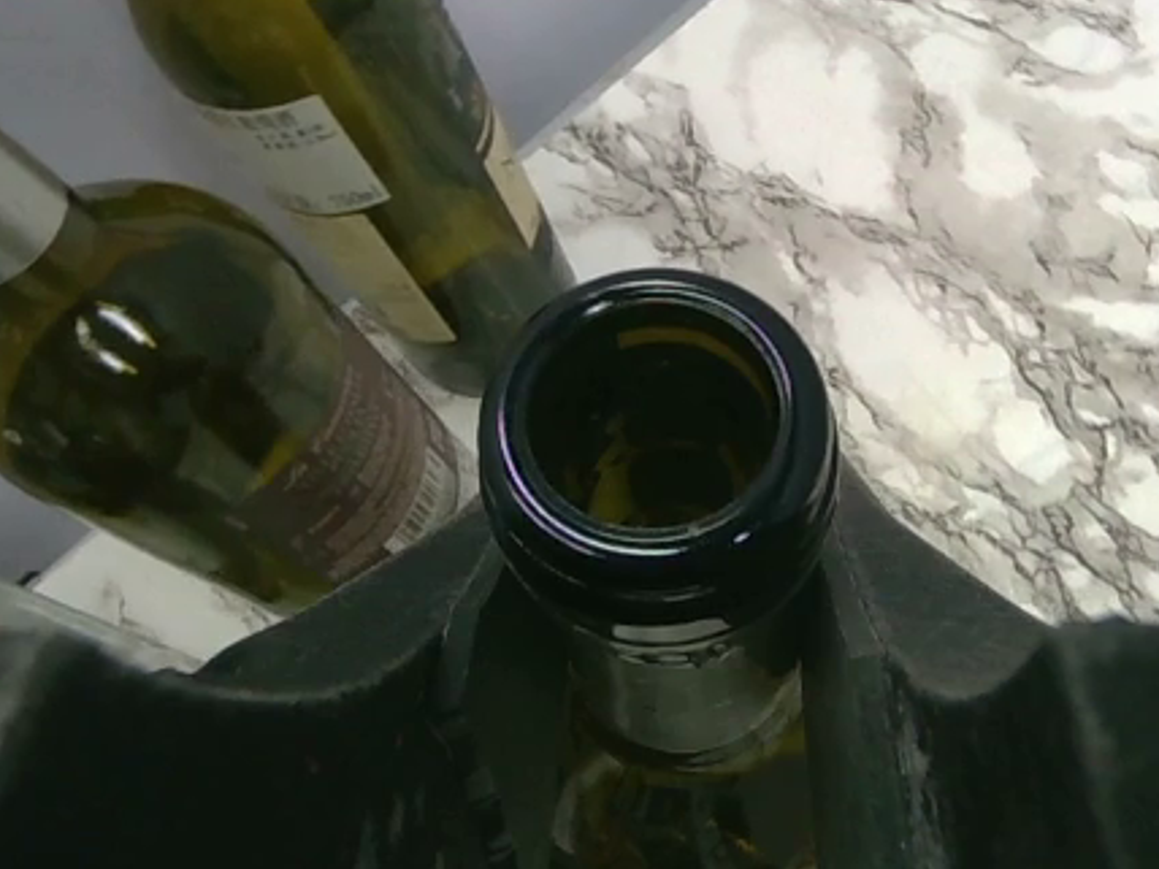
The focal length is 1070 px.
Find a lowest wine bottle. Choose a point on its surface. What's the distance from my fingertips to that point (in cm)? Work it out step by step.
Where the fingertips would meet: pixel (694, 458), depth ≈ 14.9 cm
Lowest wine bottle: pixel (147, 366), depth ≈ 20.5 cm
Forward = object depth − fingertip depth = 20.5 − 14.9 = 5.6 cm
Right of the fingertips ≈ -10.9 cm
Down from the fingertips ≈ -1.0 cm
Total distance = √(forward² + right² + down²) = √(5.6² + (-10.9)² + (-1.0)²) = 12.3 cm
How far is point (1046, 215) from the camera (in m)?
0.425
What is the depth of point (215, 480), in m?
0.224
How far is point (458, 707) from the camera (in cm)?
8.0
